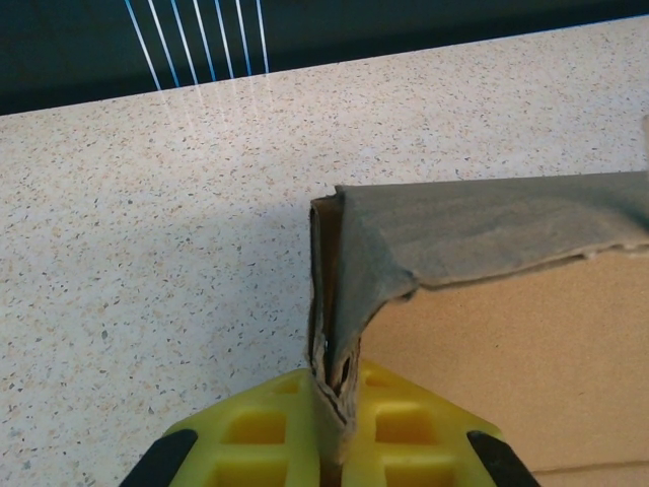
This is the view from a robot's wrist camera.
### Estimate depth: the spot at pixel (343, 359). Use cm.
around 6.5 cm

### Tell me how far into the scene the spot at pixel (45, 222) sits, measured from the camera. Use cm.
around 28.2 cm

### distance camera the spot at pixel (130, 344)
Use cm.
around 22.8 cm

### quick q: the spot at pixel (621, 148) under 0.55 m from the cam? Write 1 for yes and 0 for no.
1

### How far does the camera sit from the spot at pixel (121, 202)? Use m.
around 0.293 m

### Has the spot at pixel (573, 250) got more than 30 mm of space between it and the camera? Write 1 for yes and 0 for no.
1

